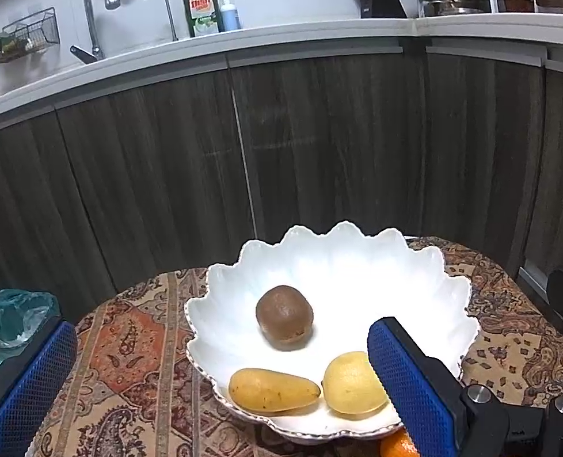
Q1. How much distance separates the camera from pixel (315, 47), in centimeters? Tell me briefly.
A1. 67.2 cm, roughly.

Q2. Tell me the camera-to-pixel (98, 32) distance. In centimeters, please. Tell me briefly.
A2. Its depth is about 99.2 cm.

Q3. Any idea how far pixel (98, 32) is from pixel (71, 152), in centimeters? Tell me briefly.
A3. Estimated: 63.1 cm.

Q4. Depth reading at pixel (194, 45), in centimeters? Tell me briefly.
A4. Maybe 61.7 cm.

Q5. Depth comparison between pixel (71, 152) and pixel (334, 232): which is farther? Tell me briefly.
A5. That's pixel (71, 152).

